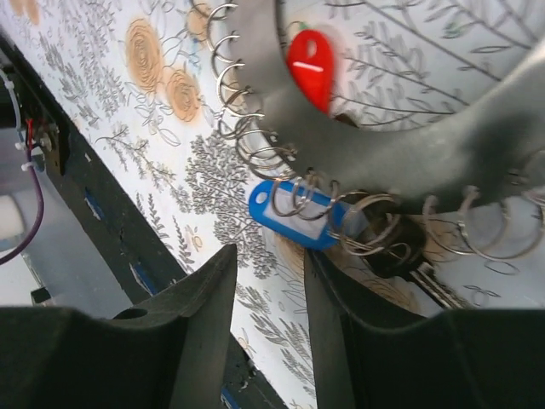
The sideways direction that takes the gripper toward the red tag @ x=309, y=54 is right.
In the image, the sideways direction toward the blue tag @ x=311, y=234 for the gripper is right.
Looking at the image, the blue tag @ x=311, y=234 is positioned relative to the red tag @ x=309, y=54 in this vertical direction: down.
